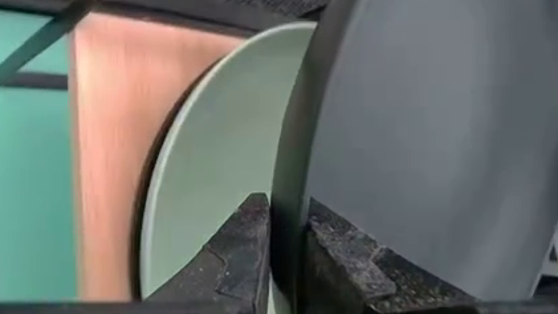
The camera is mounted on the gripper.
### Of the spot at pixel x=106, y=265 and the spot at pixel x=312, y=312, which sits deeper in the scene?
The spot at pixel x=106, y=265.

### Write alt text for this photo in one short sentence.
A gripper's dark jaws pinch the rim of a grey plate, with a pale green plate behind it.

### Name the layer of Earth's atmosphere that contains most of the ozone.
The stratosphere

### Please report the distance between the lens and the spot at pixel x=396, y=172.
Roughly 5.5 in.

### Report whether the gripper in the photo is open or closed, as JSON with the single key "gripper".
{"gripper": "closed"}

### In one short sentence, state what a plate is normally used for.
A plate is normally used for holding and serving food.

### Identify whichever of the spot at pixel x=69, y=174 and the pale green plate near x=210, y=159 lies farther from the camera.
The spot at pixel x=69, y=174.

